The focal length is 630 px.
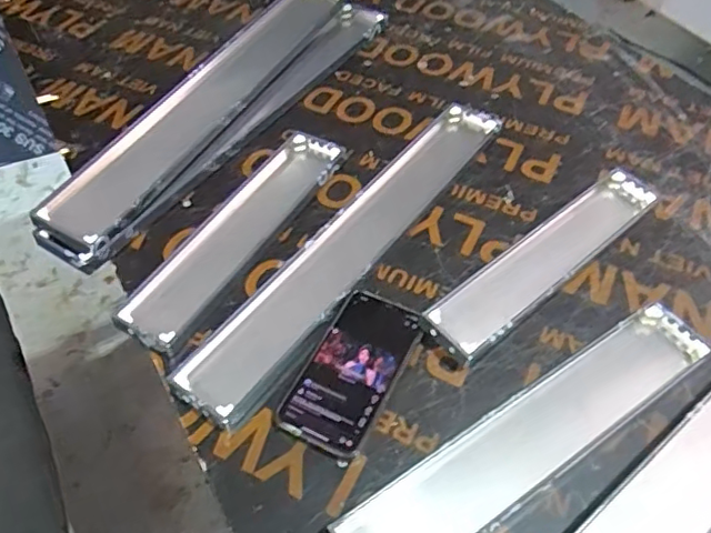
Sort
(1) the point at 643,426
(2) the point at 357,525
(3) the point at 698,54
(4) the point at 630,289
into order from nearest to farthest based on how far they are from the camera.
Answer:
(2) the point at 357,525
(1) the point at 643,426
(4) the point at 630,289
(3) the point at 698,54

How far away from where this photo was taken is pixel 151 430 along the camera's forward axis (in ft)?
4.127

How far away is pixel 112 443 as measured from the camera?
4.076 ft

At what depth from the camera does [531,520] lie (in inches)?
18.88

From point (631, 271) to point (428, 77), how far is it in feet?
1.265

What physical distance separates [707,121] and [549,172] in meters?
0.242

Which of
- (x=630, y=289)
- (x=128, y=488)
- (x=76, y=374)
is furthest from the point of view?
(x=76, y=374)

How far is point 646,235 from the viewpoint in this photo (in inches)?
26.52

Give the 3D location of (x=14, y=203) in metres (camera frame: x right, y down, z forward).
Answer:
(-0.928, -0.171, 1.672)

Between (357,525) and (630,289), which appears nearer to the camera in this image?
(357,525)

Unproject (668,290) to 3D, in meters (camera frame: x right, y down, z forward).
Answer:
(0.306, 0.023, 0.627)

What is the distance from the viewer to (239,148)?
0.742 m

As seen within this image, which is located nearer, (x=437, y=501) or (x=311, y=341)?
(x=437, y=501)

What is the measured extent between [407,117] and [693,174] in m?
0.342

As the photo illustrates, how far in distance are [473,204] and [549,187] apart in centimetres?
9.7

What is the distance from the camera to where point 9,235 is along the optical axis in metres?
1.617

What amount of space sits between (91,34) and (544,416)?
82.0cm

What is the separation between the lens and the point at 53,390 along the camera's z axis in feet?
4.325

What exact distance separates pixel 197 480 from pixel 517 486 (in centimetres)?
87.0

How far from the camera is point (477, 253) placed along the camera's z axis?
0.655 meters

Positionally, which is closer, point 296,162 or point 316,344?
point 316,344

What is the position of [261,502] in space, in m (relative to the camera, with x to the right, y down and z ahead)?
(-0.072, 0.181, 0.479)

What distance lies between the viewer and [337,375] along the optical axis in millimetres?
544
